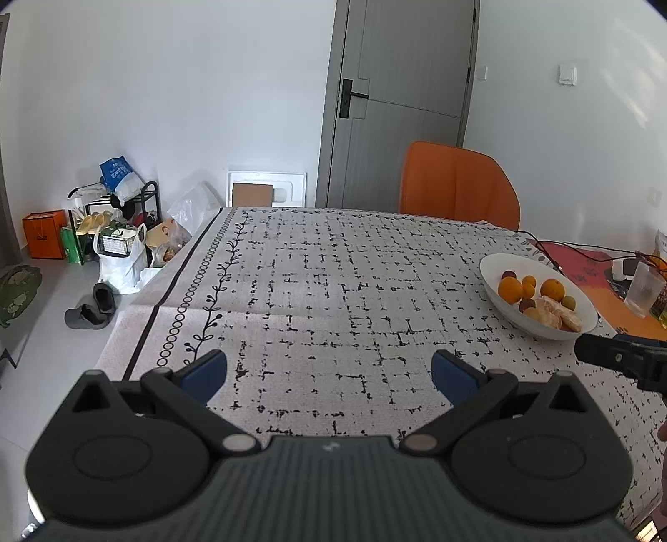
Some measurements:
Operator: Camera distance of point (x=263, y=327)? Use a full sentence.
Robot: The estimated depth of point (x=263, y=327) from the camera is 313 mm.
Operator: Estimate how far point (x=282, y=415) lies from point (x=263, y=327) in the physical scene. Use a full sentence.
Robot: Between point (x=263, y=327) and point (x=282, y=415), the distance is 111 mm.
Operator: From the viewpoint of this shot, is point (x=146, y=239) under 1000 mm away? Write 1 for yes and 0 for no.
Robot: 0
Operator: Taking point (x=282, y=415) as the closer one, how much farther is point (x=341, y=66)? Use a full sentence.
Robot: The extra depth of point (x=341, y=66) over point (x=282, y=415) is 1216 mm.
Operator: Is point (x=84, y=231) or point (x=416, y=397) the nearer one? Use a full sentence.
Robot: Of point (x=84, y=231) and point (x=416, y=397), the camera is closer to point (x=416, y=397).
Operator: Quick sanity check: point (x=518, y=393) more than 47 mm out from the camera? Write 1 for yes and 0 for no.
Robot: 1
